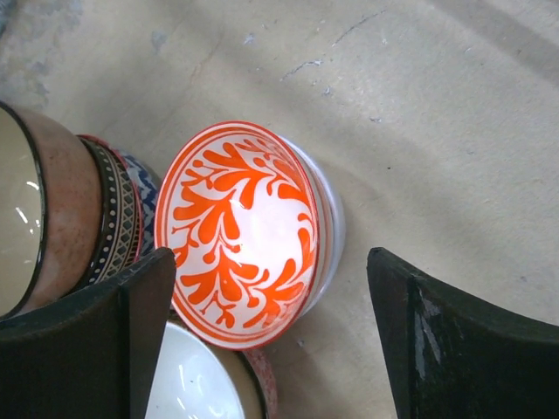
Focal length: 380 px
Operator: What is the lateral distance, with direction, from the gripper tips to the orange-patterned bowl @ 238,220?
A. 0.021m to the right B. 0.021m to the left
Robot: B.
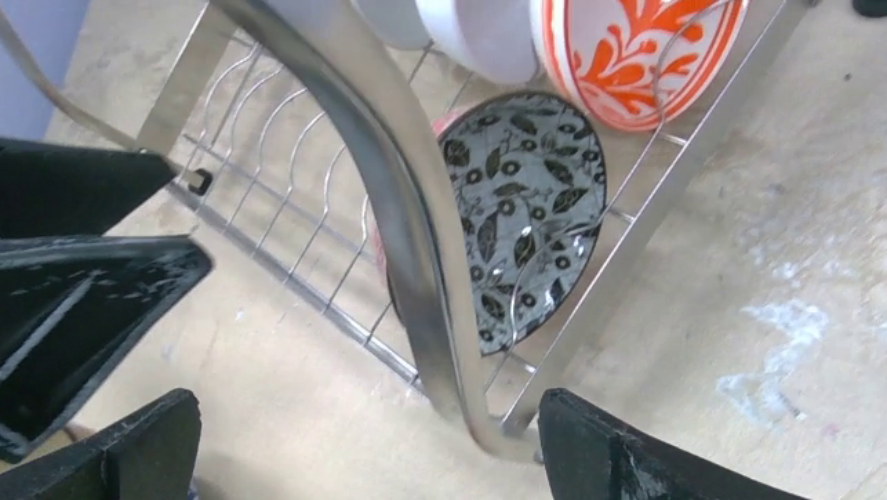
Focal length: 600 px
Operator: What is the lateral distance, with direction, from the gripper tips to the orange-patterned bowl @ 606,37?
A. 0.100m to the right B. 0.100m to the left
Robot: A.
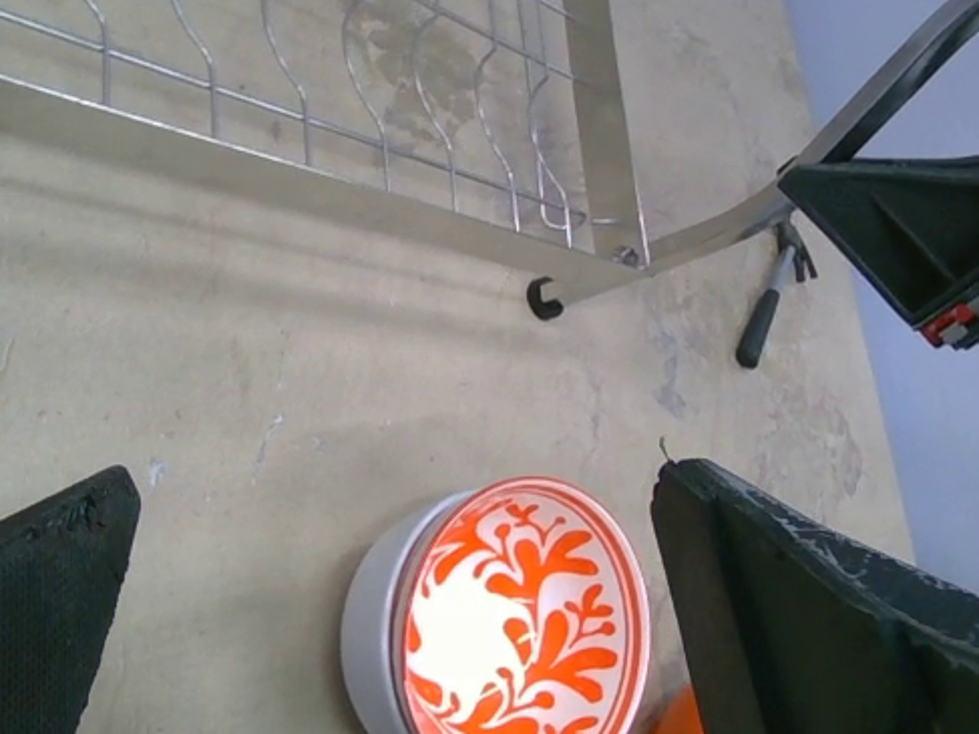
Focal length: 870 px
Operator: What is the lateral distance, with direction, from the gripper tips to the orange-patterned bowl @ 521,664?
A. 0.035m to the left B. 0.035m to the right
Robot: B.
